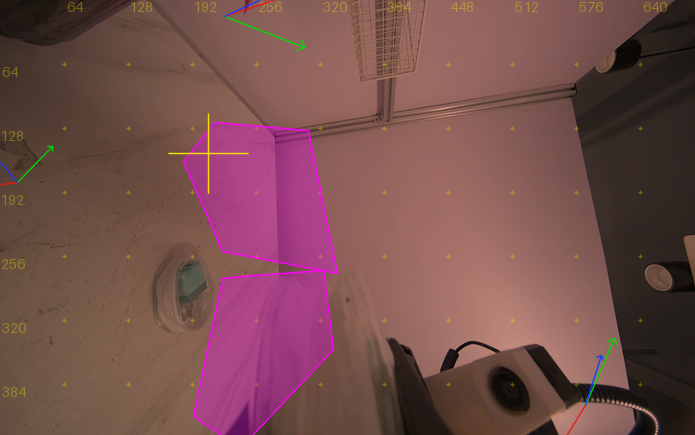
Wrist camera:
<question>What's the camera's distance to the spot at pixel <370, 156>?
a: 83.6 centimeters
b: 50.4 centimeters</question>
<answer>a</answer>
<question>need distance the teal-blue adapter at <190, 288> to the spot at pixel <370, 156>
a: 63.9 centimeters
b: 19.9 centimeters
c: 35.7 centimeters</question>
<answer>a</answer>
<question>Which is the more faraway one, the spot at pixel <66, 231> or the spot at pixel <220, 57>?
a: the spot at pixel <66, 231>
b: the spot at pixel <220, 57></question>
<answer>b</answer>
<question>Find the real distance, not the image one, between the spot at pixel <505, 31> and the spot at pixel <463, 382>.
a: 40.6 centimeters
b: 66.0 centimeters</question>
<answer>b</answer>
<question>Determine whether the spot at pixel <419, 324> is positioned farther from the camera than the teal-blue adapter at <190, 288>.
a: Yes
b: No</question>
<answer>a</answer>
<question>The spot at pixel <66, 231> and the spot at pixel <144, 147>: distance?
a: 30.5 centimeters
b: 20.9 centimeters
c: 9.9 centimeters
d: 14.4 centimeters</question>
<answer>d</answer>
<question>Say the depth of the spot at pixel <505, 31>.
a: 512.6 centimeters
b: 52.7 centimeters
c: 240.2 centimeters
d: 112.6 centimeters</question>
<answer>b</answer>
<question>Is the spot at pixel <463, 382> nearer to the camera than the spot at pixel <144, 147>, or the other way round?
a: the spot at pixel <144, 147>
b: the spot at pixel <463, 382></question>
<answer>b</answer>
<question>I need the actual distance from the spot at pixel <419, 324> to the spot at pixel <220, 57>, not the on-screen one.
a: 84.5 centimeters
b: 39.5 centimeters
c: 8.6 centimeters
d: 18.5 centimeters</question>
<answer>a</answer>
